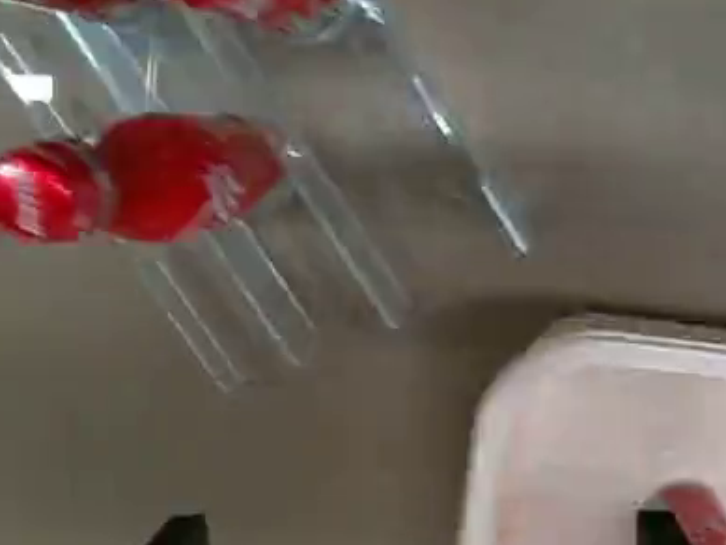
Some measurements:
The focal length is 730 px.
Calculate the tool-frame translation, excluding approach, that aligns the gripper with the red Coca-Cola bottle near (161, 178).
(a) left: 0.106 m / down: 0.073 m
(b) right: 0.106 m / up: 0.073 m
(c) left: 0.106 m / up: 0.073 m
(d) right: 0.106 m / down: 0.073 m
c
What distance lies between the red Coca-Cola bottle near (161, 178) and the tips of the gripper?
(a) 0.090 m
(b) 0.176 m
b
